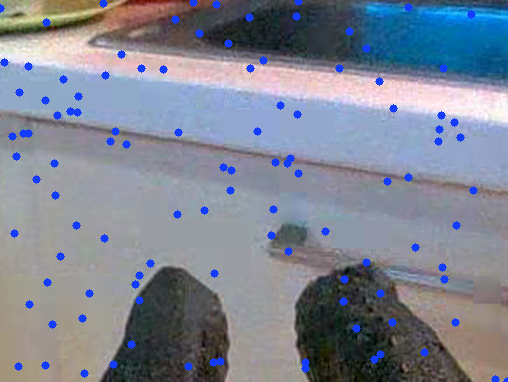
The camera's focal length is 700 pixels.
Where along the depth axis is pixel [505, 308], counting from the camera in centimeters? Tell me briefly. Pixel [505, 308] sits about 36.2 cm away.
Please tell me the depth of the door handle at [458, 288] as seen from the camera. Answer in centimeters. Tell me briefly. Depth: 35.2 cm.
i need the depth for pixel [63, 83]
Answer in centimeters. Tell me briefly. Estimated at 41.2 cm.
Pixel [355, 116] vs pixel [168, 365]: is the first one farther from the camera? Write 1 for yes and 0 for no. 1
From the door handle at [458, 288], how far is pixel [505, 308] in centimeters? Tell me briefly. roughly 3.1 cm
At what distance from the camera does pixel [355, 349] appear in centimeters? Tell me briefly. About 8.3 cm.
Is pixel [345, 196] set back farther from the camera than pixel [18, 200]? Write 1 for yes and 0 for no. 0
